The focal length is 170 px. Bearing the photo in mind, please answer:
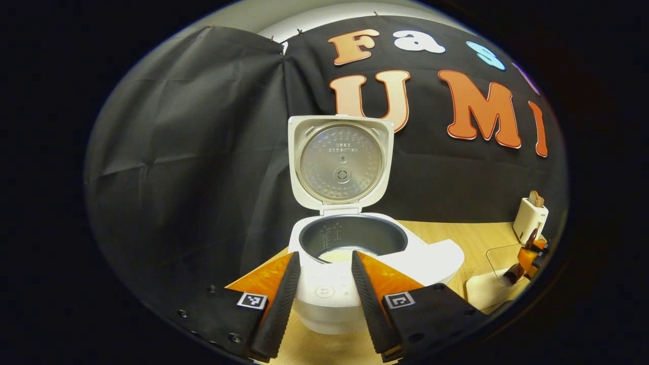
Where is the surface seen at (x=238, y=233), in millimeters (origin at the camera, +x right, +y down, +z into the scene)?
(-342, 220, 557)

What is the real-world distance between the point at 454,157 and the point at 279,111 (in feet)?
2.597

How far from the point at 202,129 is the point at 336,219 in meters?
0.562

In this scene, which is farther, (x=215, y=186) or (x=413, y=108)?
(x=215, y=186)

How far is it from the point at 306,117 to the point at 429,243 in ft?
1.828

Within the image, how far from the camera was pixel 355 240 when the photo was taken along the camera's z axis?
1.259ft

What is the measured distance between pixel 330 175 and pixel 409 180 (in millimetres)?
331

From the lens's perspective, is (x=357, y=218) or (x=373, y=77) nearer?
(x=357, y=218)

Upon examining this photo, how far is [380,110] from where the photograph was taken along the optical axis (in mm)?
498

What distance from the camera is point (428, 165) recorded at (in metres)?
0.471

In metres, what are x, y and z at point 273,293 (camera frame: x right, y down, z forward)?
(-0.031, 0.074, 0.074)

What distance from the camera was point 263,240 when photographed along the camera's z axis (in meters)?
0.632

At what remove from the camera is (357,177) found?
37.3 cm

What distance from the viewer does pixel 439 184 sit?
0.474 metres

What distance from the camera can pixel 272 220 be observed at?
0.667 meters

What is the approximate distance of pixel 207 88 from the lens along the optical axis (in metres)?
0.395

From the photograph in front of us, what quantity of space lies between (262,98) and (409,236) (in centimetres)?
82.1

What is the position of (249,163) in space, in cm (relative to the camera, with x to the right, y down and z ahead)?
(-30.5, -9.9, 60.5)

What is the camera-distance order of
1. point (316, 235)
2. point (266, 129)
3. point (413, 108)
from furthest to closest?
1. point (266, 129)
2. point (413, 108)
3. point (316, 235)

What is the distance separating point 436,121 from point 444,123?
0.031m

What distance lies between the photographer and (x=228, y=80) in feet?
1.520

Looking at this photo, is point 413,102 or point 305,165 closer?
point 305,165

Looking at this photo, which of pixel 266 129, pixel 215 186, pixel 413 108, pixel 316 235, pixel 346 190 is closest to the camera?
pixel 316 235
